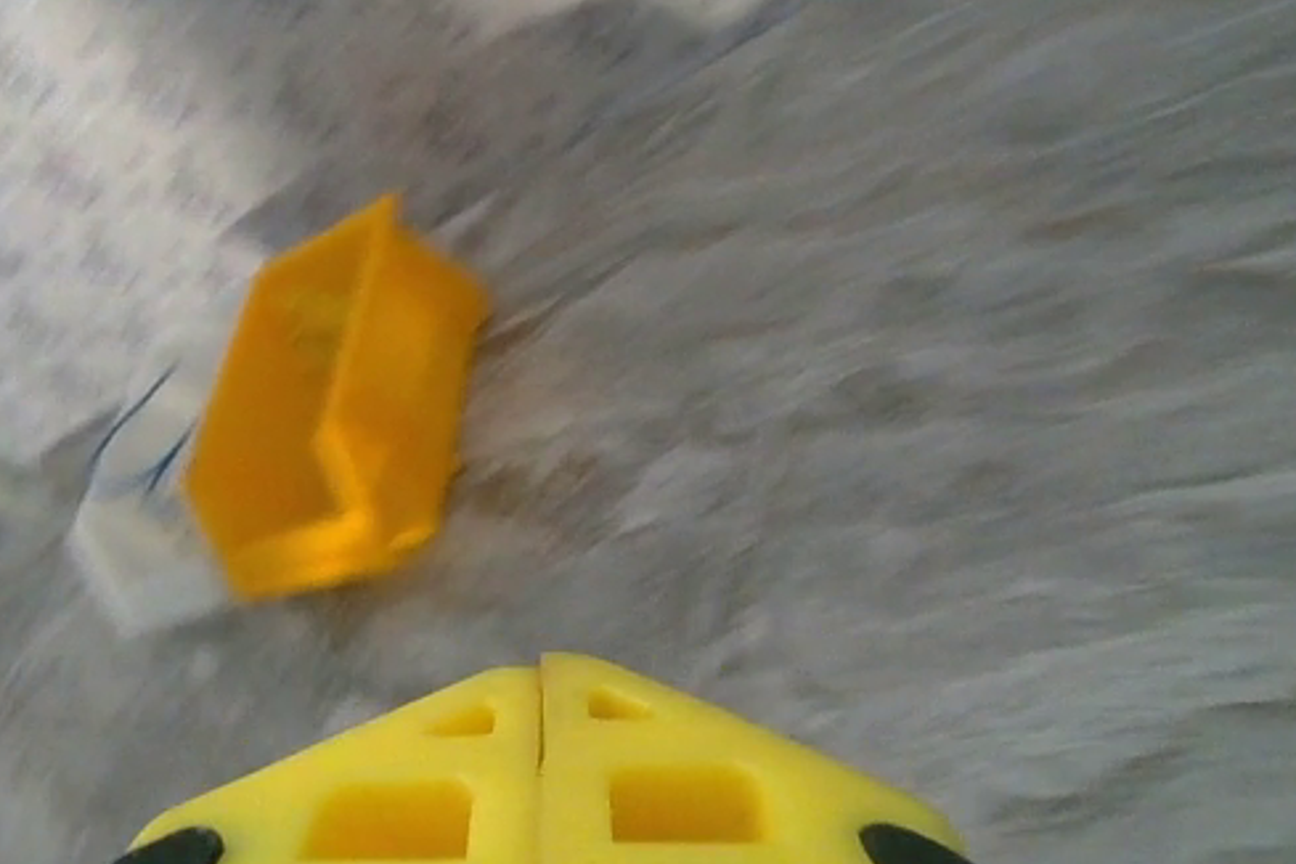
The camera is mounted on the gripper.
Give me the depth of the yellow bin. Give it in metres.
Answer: Depth: 0.487 meters.
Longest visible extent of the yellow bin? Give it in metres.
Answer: I'd say 0.199 meters.
